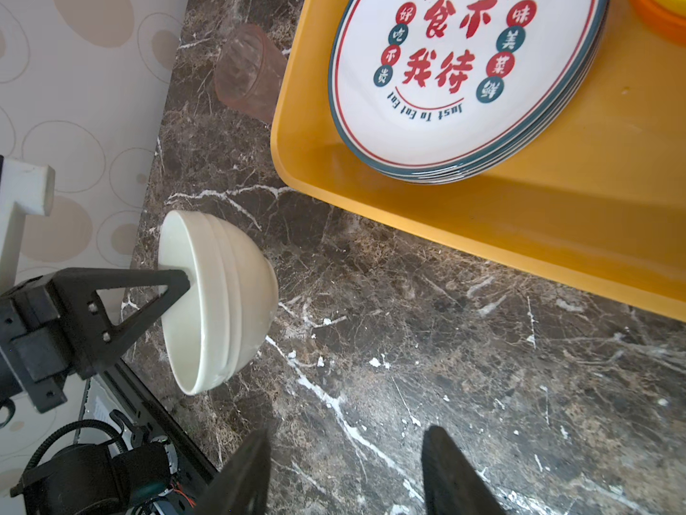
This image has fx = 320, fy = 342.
(1) How far does the surface at (293, 1) lie from the point of view of this shot?
Solution: The surface at (293, 1) sits about 39.5 cm away.
(2) How far does the surface at (178, 410) lie from the point of view of this shot?
Solution: The depth is 46.1 cm.
(3) How distant is the surface at (7, 134) from the surface at (178, 410)?
Solution: They're about 44.2 cm apart.
(4) Give the depth of the surface at (208, 168) relative to the camera.
Solution: Its depth is about 46.6 cm.
(5) How much farther away does the surface at (140, 474) sit than the surface at (409, 341)?
Solution: That's about 12.7 cm.
(6) Quick one: depth of the surface at (7, 134)?
Solution: Roughly 46.4 cm.
(7) Are the camera and the surface at (418, 413) separated by more than 10 cm?
Solution: Yes
(8) I need the actual distance from the surface at (409, 341) to the surface at (293, 1), not the on-screen one.
Solution: About 39.8 cm apart.
